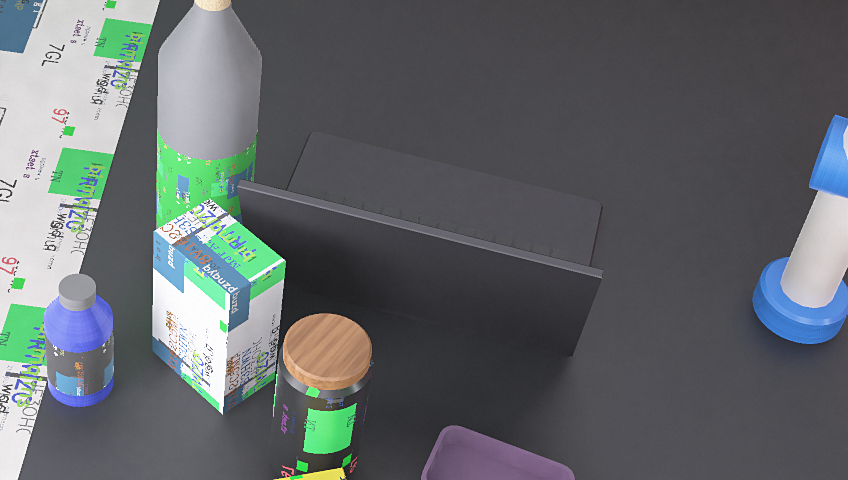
Q: From where this photo was taken, how far away is the bottle located at (79,343)? Give it in feet.
A: about 4.3 feet
Q: quick q: pixel (810,278) under 2 feet from the cam? Answer yes or no.
A: no
Q: Report the depth value at the jar located at (320,396). Give it in feet.
A: about 4.1 feet
Q: Give me the direct distance from the bottle located at (79,343) to pixel (214,104). Give it in feet.
A: about 0.7 feet
Q: What distance is the box located at (216,304) from the camera at? Give it in feet.
A: about 4.2 feet
